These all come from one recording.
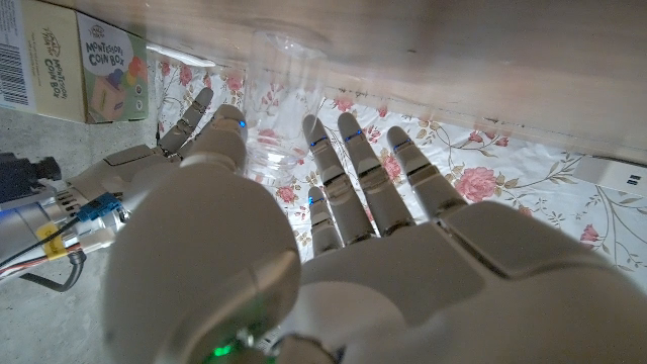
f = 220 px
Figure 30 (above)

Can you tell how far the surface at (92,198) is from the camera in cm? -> 20.6
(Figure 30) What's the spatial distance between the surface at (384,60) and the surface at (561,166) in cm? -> 58.6
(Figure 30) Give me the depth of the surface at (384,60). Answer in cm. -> 13.3
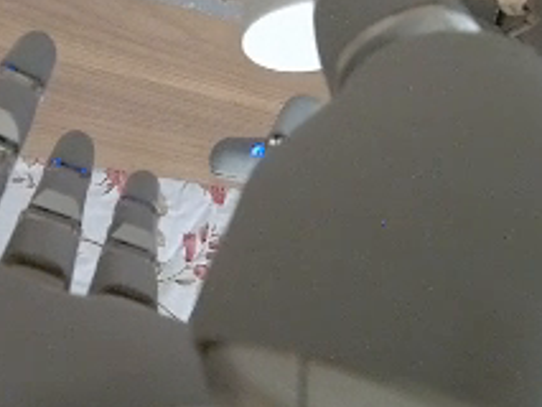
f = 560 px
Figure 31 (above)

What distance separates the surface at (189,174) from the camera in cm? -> 60.6
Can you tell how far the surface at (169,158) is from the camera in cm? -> 56.6
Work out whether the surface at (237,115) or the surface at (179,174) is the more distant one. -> surface at (179,174)
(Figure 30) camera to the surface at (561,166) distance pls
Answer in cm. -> 47.6
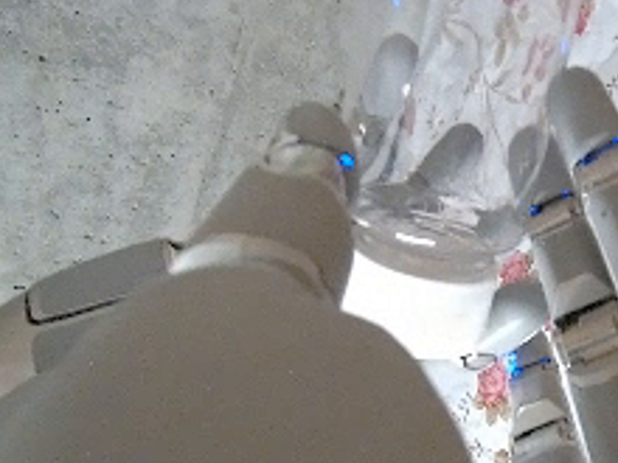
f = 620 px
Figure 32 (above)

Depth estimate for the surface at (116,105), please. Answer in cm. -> 83.9
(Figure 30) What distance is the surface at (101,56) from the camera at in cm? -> 23.0
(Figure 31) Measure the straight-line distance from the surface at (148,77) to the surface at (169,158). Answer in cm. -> 14.2
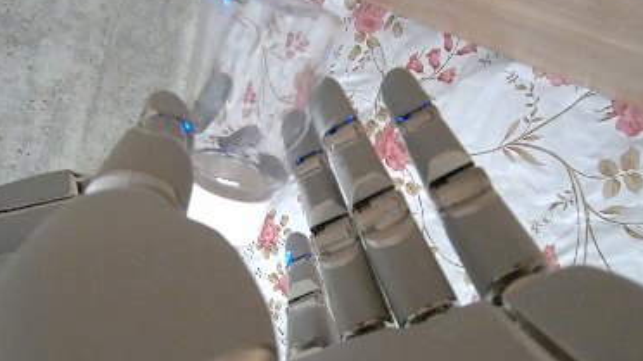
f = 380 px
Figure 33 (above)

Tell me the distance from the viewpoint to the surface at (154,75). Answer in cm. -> 87.2
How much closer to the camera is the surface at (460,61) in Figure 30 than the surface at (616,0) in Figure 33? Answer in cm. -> 15.5
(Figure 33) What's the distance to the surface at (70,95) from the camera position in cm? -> 75.7
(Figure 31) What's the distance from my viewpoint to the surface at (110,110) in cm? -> 47.2
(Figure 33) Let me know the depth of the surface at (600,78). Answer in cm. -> 41.5
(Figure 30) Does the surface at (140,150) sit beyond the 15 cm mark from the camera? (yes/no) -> Yes
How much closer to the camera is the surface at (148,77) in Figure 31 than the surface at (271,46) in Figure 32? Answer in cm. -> 44.0
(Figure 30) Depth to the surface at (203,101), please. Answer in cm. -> 29.4
